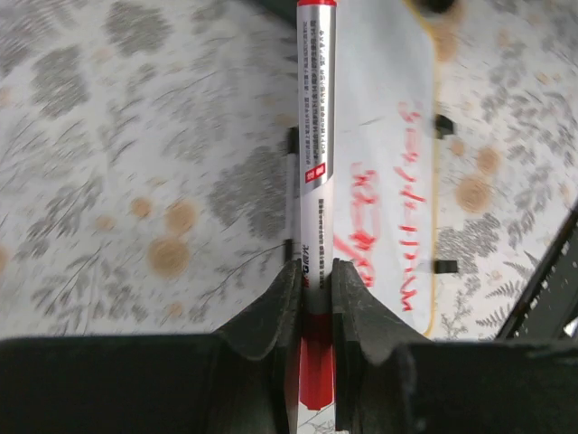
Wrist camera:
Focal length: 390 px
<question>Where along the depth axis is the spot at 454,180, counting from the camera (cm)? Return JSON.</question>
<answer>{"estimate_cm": 40.9}</answer>
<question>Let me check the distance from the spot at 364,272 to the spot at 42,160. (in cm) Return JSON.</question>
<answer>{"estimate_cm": 33.0}</answer>
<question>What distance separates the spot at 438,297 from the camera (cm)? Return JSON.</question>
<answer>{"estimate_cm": 40.2}</answer>
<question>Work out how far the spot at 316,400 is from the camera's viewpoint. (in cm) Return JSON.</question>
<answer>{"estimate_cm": 12.1}</answer>
